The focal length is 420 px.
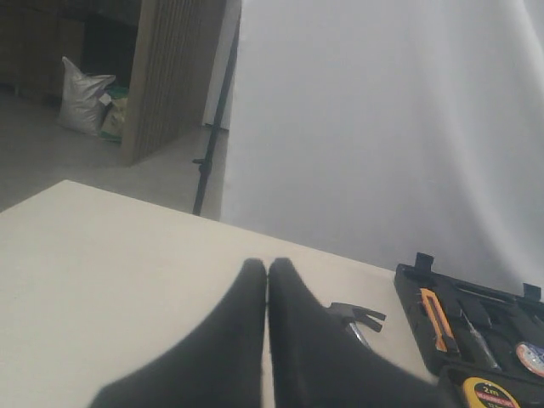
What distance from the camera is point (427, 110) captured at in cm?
82.9

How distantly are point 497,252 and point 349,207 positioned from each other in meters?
0.303

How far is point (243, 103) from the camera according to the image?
0.870 meters

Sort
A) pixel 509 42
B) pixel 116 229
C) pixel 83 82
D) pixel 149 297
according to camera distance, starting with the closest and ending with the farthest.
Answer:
pixel 149 297 < pixel 116 229 < pixel 509 42 < pixel 83 82

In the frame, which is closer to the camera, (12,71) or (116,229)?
(116,229)

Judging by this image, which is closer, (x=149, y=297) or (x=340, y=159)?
(x=149, y=297)

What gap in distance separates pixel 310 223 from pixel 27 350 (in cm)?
64.9

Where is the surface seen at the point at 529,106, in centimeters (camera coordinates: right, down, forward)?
(48.1, -14.6, 78.4)

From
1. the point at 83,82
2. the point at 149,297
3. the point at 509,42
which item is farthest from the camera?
the point at 83,82

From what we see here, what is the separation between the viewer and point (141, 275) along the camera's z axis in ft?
1.622

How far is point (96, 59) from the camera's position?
297.3 centimetres

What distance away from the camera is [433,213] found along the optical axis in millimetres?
877

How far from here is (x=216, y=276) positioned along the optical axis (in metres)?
0.531

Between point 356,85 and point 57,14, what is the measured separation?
2.743 m

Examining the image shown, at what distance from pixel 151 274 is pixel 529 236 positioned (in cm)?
72.8

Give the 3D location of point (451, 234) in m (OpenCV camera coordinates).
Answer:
(0.377, 0.102, 0.877)

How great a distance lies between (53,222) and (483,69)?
0.772m

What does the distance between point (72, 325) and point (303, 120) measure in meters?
0.598

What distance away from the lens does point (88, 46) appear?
2.953 metres

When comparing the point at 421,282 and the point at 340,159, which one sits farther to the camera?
the point at 340,159

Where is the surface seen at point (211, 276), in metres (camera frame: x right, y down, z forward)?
(-0.075, 0.115, 0.528)

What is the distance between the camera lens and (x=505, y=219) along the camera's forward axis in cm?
83.9

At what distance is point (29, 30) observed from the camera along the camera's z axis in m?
2.888
